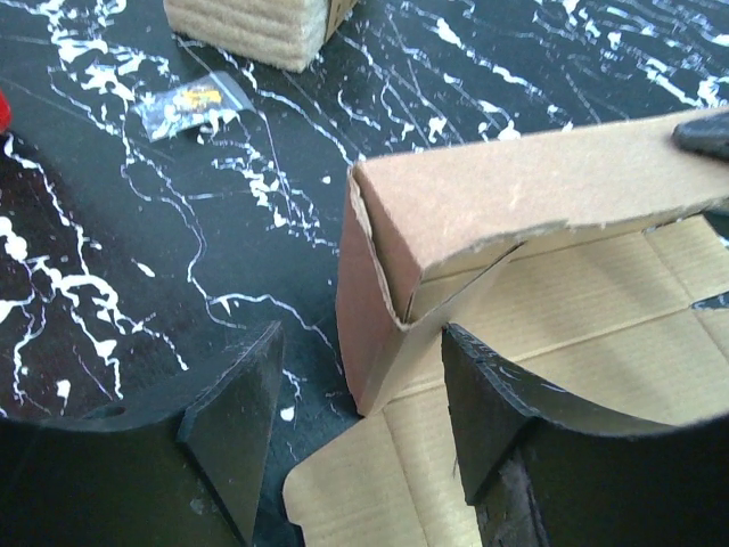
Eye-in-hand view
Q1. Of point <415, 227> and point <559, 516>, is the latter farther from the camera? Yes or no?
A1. No

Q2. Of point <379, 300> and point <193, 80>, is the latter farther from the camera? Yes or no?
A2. Yes

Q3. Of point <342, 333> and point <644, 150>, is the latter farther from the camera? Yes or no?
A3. No

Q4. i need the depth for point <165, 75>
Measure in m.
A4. 0.271 m

